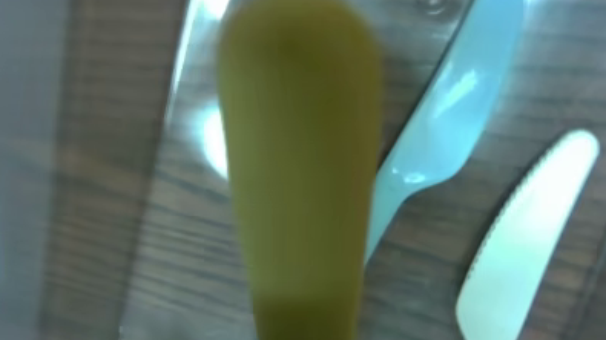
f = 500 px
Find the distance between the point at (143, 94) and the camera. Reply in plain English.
The depth of the point at (143, 94) is 18.5 cm.
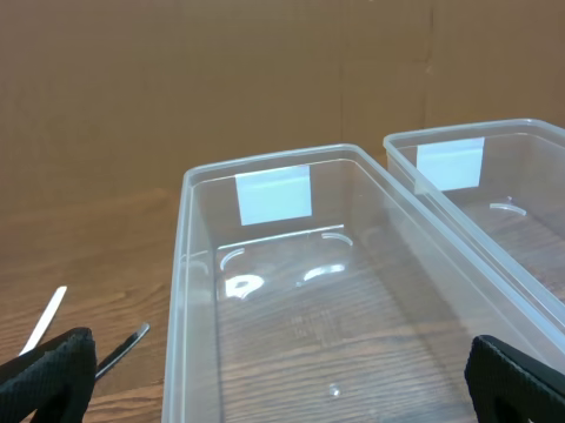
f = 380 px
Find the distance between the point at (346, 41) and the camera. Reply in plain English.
The depth of the point at (346, 41) is 55.5 cm.
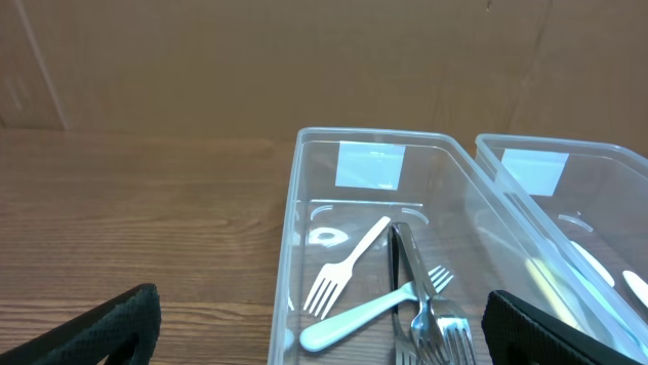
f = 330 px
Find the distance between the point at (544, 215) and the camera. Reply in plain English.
The depth of the point at (544, 215) is 26.2 cm.
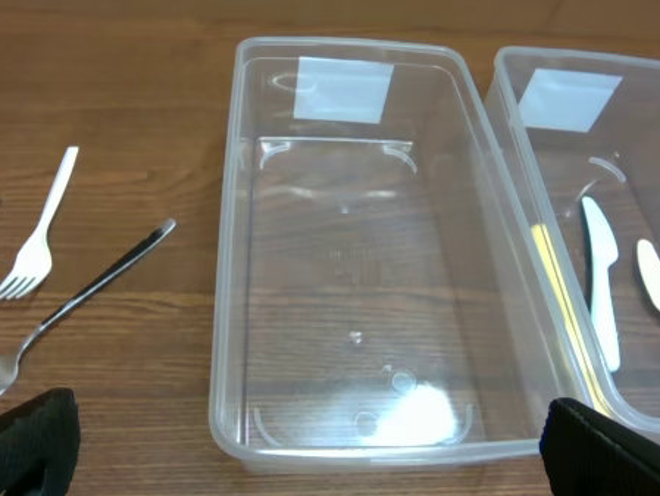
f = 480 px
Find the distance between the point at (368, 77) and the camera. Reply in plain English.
The depth of the point at (368, 77) is 40.6 cm.
